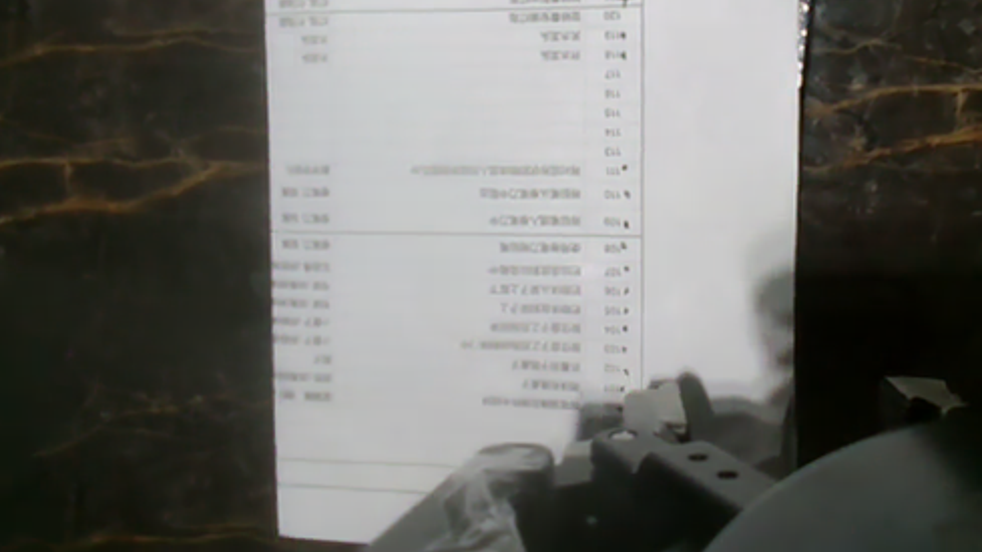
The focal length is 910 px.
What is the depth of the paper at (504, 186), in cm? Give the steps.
True size: about 14.7 cm
Endpoints: (272, 186), (794, 186)
Size in pixels = 794 - 272 = 522 px
Distance = focal length * true size / size in pixels = 910 * 14.7 / 522 = 25.6 cm
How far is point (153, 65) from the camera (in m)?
0.266
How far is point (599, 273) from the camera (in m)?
0.250
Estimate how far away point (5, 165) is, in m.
0.272
